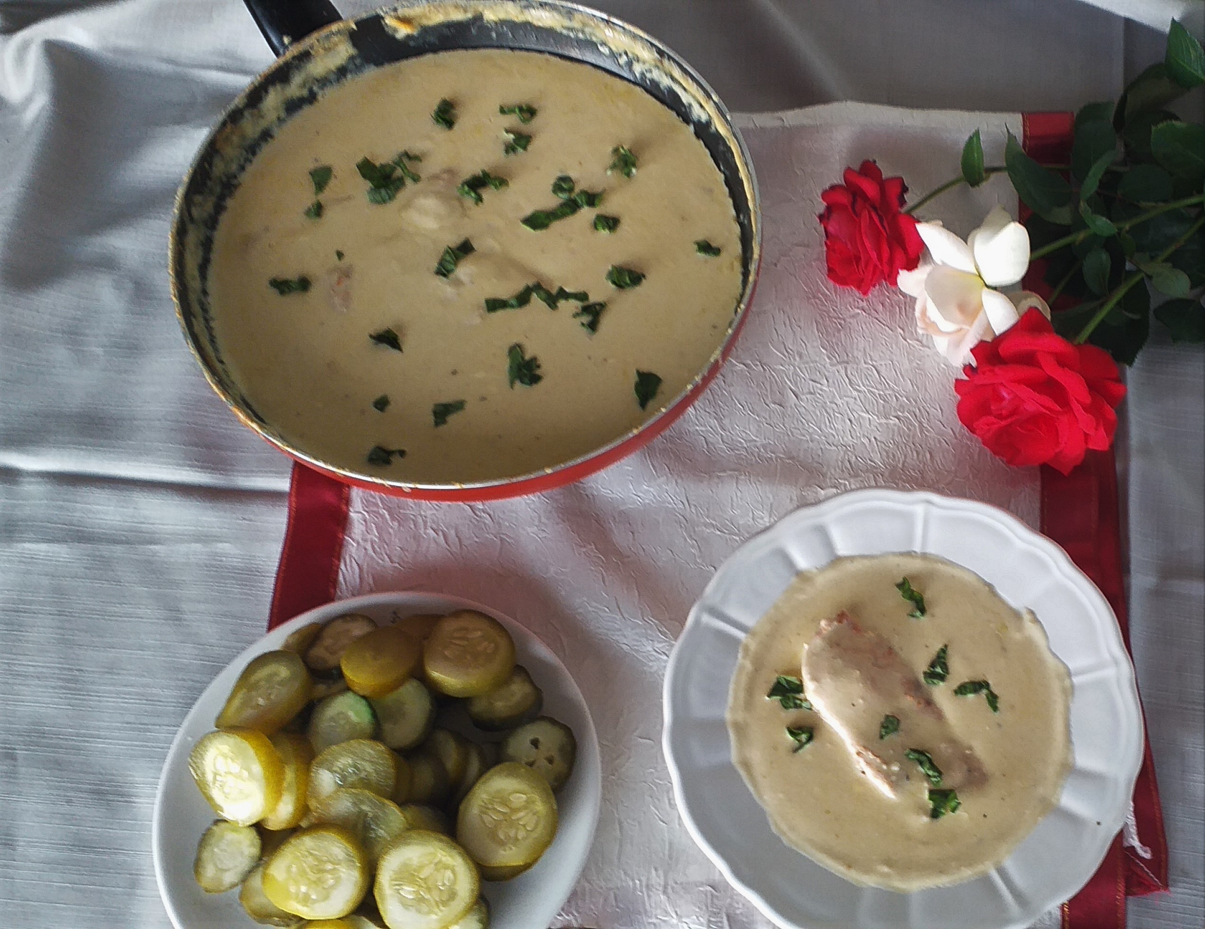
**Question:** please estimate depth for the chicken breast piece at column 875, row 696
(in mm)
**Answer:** 659

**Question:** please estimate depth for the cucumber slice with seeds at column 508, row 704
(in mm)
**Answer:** 668

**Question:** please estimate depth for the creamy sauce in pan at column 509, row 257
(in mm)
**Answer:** 727

